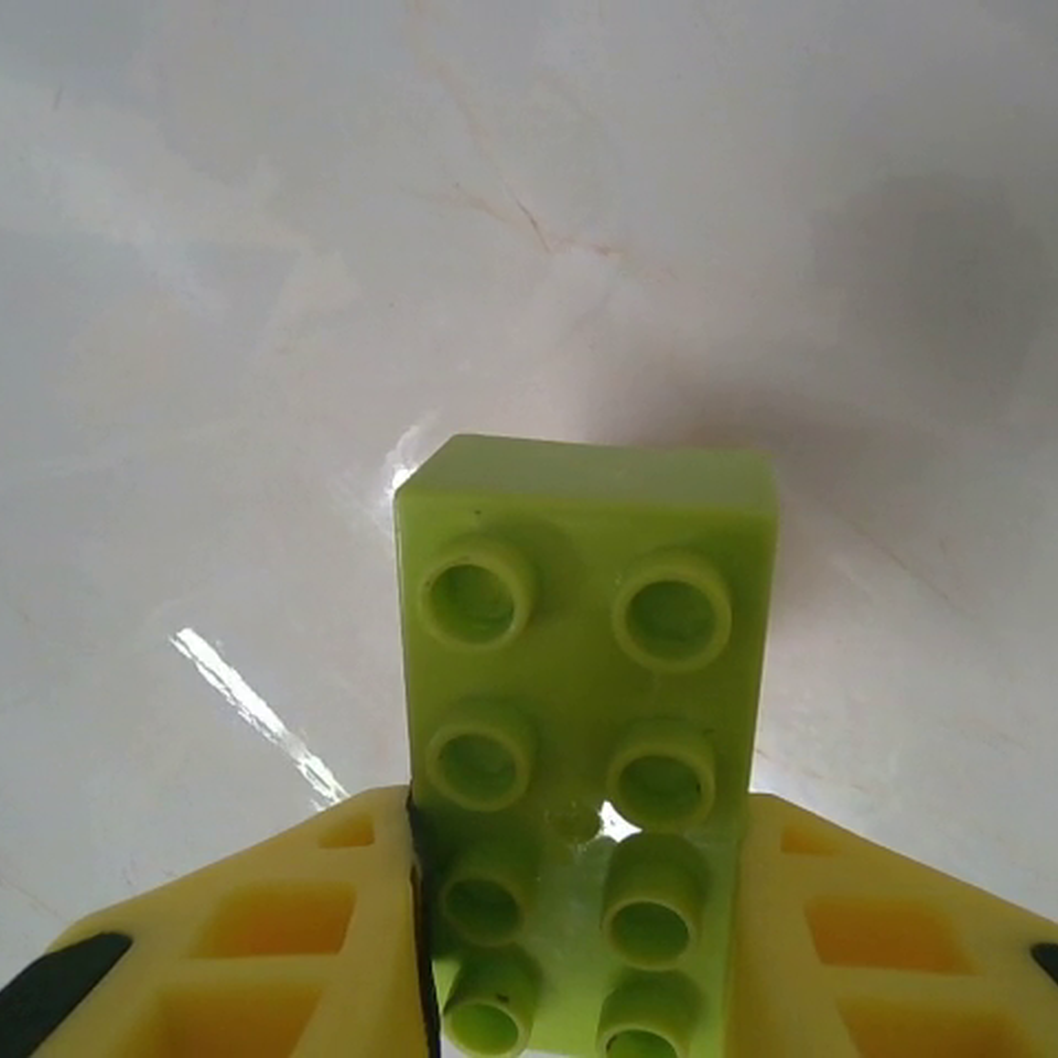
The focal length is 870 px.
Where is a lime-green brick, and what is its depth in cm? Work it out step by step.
Location: (585, 585)
Opposite edges: (412, 743), (751, 751)
Span in the image = √((751 - 412)² + (751 - 743)²) = 339 px
Actual span ≈ 3.1 cm
Distance = focal length · actual span / span in the image = 870 · 3.1 / 339 = 8.0 cm
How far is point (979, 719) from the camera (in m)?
0.146
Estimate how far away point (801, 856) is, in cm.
7.7
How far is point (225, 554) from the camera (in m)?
0.193
